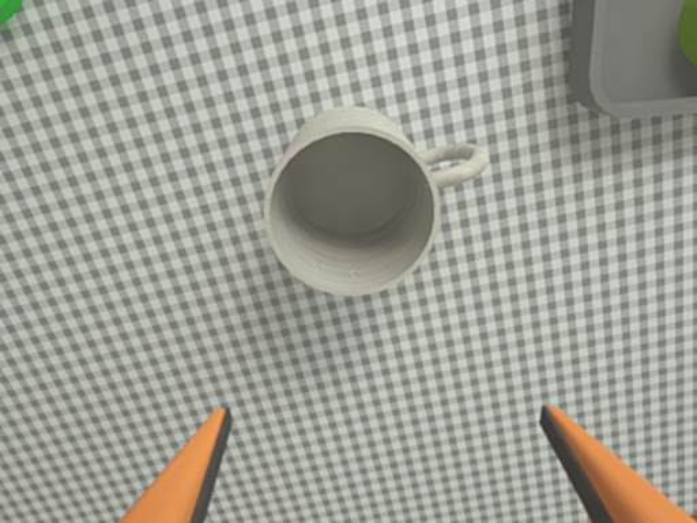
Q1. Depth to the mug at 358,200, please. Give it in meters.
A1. 0.367 m

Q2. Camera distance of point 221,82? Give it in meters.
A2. 0.341 m

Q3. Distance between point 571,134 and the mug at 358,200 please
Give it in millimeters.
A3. 151 mm

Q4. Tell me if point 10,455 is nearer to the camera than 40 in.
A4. Yes

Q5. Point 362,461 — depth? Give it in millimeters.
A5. 459 mm

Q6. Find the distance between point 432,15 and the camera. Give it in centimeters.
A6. 32.7 cm

